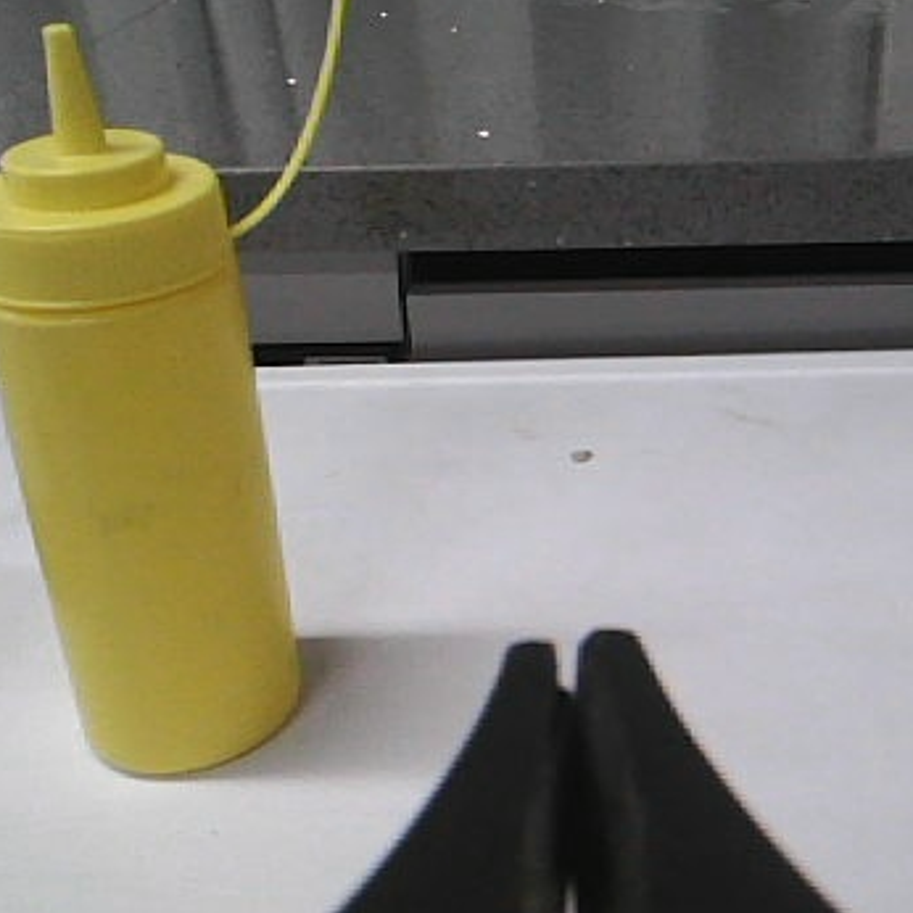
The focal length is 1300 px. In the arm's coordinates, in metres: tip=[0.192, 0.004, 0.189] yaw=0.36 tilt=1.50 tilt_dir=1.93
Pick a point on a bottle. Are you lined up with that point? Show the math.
Bottle: pixel (106, 281)
Where the gripper would land, going straight down: below the image
Offset right in the image ≈ -0.112 m
Offset up in the image ≈ 0.191 m
Image right, in the arm's axes = (cos(yaw), sin(yaw)) = (cos(0.36), sin(0.36)) = (0.936, 0.352)
Image up, in the arm's axes = (-sin(yaw), cos(yaw)) = (-0.352, 0.936)
Move = offset right × image right + offset up × image up = -0.112 × (0.936, 0.352) + 0.191 × (-0.352, 0.936) = (-0.172, 0.139) m
New position = tip + move = (0.192, 0.004) + (-0.172, 0.139) = (0.020, 0.143) m
Length of the move = √((-0.172)² + 0.139²) = 0.221 m
Lined up (within 0.02 m)? 0.221 ≥ 0.02, so no
